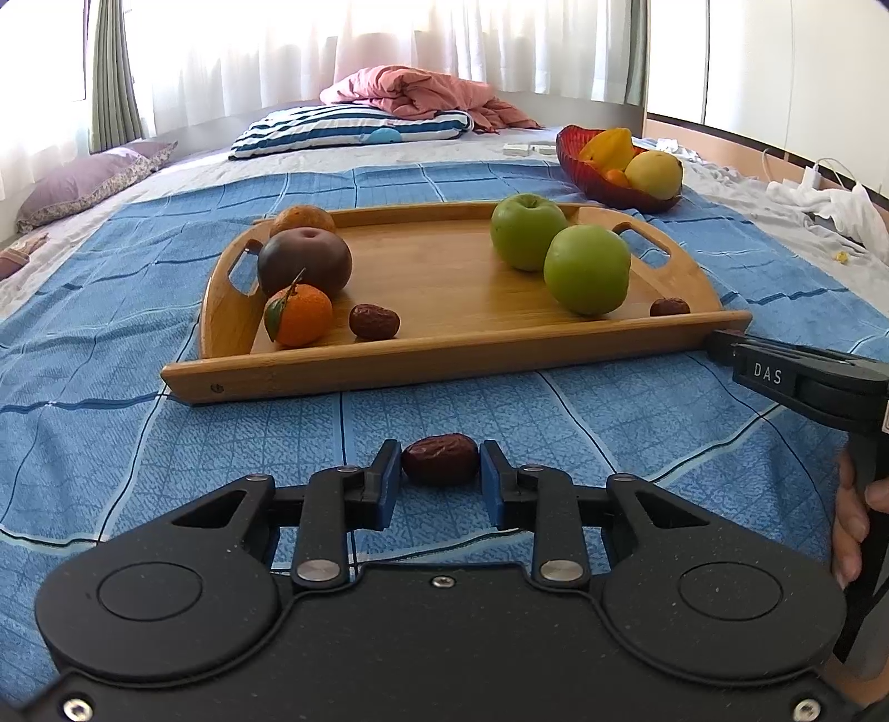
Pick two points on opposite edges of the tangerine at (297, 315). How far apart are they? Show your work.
Actual size ≈ 4.1 cm
Edges: (267, 333), (329, 298)
Apparent size = √((329 - 267)² + (333 - 298)²) = 71 px
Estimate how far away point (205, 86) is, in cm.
121.8
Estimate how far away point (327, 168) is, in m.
0.77
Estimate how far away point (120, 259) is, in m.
0.38
